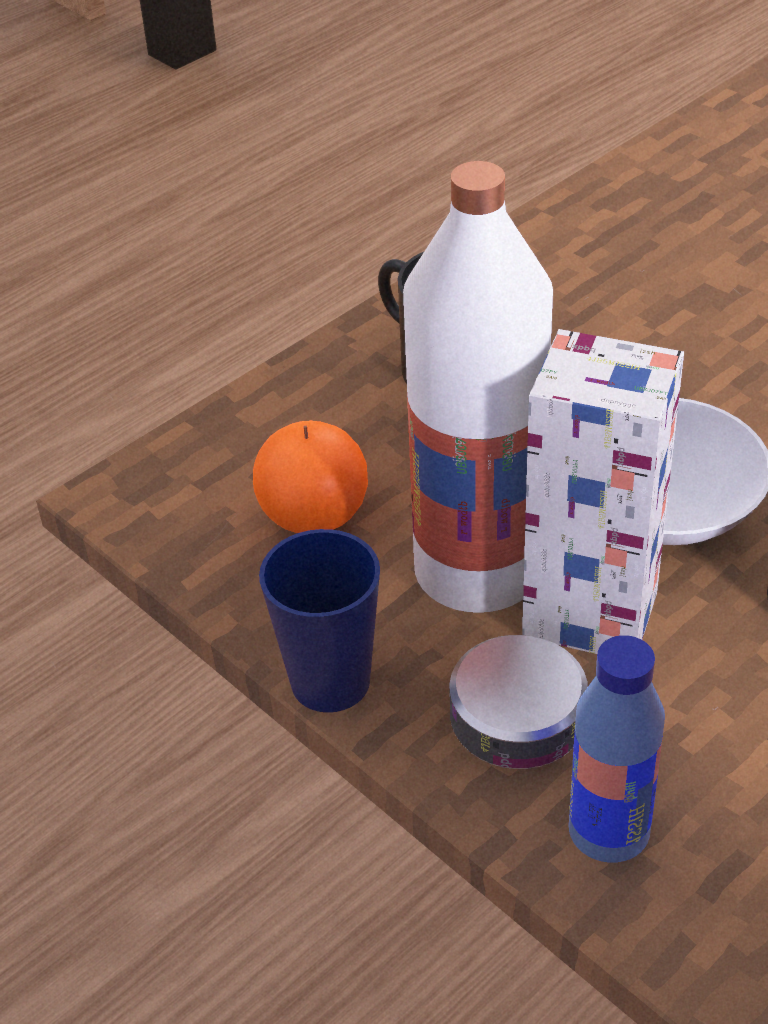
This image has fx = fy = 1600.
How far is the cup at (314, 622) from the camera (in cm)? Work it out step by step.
Real span ~ 11.6 cm
Edge pixels: (307, 707), (323, 529)
Apparent span = sqrt((323 - 307)**2 + (707 - 529)**2) = 179 px
Distance from the camera = focal length * real span / apparent span = 1600 * 11.6 / 179 = 103.7 cm
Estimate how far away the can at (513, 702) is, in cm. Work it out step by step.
Real span ~ 8.7 cm
Edge pixels: (499, 766), (529, 636)
Apparent span = sqrt((529 - 499)**2 + (766 - 636)**2) = 133 px
Distance from the camera = focal length * real span / apparent span = 1600 * 8.7 / 133 = 104.7 cm
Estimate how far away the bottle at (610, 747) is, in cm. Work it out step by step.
Real span ~ 4.6 cm
Edge pixels: (574, 745), (660, 752)
Apparent span = sqrt((660 - 574)**2 + (752 - 745)**2) = 86 px
Distance from the camera = focal length * real span / apparent span = 1600 * 4.6 / 86 = 85.6 cm
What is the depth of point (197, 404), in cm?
124.2
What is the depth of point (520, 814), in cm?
95.6
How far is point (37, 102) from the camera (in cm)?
304.3
